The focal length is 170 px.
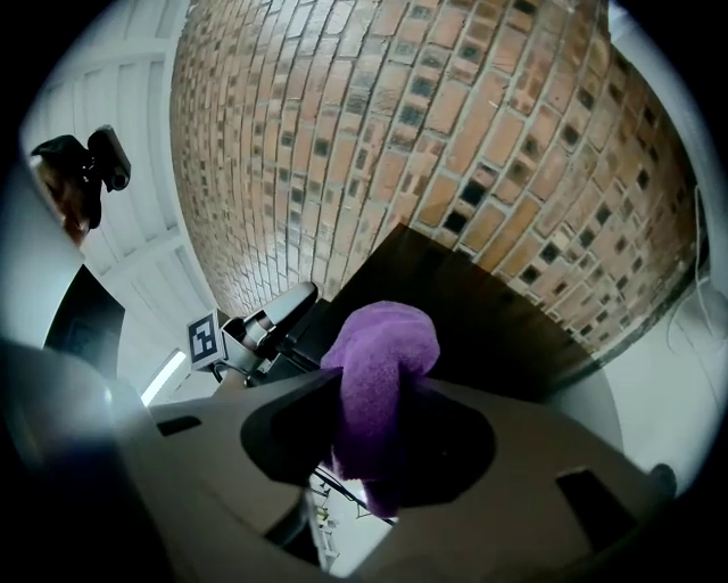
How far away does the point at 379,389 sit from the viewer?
8.5cm

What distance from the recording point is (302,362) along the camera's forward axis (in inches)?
4.93

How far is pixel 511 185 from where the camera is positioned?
255 mm

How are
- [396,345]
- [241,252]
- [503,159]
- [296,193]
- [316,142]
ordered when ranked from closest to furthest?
1. [396,345]
2. [503,159]
3. [316,142]
4. [296,193]
5. [241,252]

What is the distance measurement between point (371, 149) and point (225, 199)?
674 mm

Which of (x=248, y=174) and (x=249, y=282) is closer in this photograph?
(x=248, y=174)

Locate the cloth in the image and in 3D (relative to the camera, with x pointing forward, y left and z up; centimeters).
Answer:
[375, 382], at (8.6, -0.6, -5.2)

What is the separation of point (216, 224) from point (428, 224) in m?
1.004

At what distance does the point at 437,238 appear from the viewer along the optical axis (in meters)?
0.390

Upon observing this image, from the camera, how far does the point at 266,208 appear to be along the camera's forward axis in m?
0.528

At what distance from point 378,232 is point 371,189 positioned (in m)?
0.111

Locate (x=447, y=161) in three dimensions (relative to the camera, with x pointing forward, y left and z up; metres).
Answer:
(0.283, -0.167, 0.254)

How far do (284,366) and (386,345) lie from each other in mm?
85

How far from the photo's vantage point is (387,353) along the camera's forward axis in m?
0.095

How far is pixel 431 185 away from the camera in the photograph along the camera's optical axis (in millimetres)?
324

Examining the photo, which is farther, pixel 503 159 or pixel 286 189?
pixel 286 189

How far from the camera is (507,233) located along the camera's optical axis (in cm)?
31.4

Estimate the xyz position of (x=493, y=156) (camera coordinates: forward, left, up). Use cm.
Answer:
(24.0, -25.0, 25.4)
